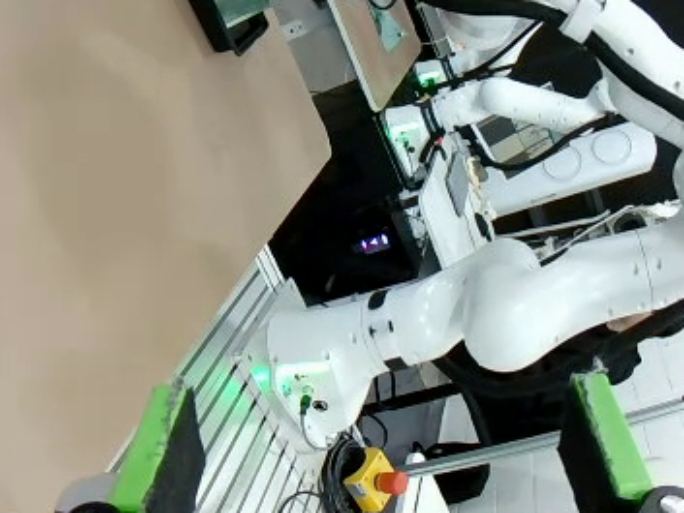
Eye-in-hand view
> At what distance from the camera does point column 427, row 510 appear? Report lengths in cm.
125.1 centimetres
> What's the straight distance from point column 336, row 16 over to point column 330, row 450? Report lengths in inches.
47.8 inches
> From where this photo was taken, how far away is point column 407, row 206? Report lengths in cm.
212.6 centimetres
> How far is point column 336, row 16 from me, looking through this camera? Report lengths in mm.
1819 millimetres
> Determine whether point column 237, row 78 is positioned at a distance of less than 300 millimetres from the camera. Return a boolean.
false
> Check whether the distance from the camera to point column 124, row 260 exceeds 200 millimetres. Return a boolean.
true
